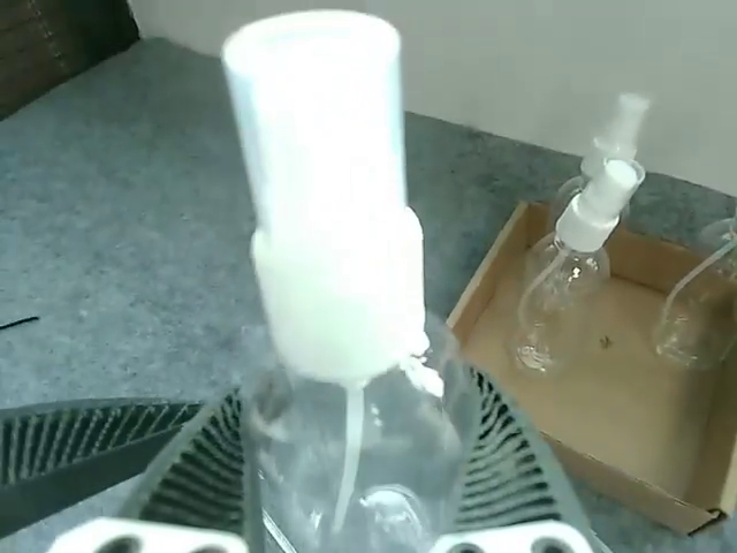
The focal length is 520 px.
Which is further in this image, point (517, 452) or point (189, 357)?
point (189, 357)

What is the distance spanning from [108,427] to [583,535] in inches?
4.91

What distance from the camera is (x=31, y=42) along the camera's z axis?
22.38 inches

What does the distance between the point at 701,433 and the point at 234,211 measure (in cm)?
36.2

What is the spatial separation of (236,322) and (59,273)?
0.160 metres

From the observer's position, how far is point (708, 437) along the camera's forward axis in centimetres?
27.8

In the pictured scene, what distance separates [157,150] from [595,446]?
0.447 metres

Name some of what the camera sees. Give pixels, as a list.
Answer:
- clear bottle (328, 289)

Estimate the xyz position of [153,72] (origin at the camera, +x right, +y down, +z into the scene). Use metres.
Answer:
(-0.260, -0.233, 0.595)

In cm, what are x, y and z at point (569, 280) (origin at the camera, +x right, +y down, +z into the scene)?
(9.4, 0.2, 26.0)

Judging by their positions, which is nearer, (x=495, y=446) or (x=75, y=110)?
(x=495, y=446)

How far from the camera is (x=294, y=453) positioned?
9.9 centimetres

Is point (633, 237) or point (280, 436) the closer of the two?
point (280, 436)

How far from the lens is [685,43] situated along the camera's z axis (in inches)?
13.48

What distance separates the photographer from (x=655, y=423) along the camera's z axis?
29.1cm

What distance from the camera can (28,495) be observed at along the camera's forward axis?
128 mm

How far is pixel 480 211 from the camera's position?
410 mm

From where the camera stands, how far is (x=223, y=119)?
0.521 metres
